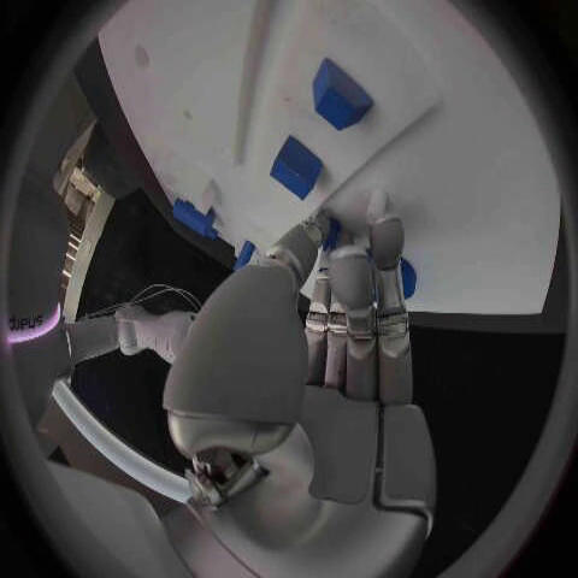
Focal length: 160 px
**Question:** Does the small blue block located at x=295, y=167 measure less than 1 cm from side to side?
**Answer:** No.

